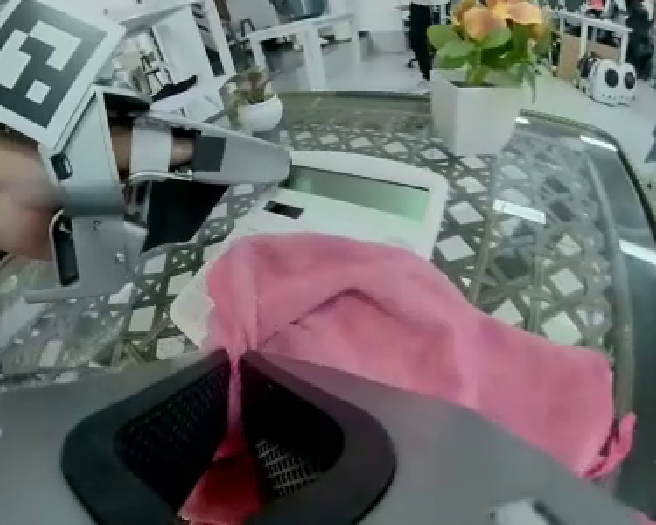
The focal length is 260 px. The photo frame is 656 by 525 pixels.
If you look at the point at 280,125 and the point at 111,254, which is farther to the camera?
the point at 280,125

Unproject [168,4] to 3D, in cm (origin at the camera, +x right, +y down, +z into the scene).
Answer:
(-55.1, -103.5, 61.5)

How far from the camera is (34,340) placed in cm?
13.9

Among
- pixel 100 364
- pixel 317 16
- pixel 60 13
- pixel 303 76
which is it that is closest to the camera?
pixel 60 13

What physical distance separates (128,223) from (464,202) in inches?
9.85

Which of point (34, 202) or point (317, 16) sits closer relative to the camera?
point (34, 202)

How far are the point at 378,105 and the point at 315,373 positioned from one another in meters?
0.397

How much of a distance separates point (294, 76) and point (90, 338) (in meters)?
2.875

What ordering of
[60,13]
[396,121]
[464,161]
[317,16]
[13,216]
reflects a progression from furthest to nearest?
[317,16]
[396,121]
[464,161]
[13,216]
[60,13]

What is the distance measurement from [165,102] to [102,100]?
113.0cm

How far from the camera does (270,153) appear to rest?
14.7 cm

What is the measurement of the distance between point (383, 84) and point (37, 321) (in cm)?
302.2

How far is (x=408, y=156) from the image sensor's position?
0.276m

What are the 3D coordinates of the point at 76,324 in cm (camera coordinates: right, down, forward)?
(-20.7, 6.3, 15.6)

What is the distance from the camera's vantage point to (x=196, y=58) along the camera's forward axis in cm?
115.3

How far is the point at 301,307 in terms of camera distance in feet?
0.417

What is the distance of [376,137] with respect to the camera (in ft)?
1.020

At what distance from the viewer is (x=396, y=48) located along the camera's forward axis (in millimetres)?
3402

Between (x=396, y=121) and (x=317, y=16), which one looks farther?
(x=317, y=16)

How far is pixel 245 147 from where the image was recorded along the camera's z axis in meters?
0.132

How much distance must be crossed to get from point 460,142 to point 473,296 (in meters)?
0.150

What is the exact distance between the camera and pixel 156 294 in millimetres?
181

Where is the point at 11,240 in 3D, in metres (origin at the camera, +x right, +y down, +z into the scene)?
(-0.155, -0.005, 0.070)
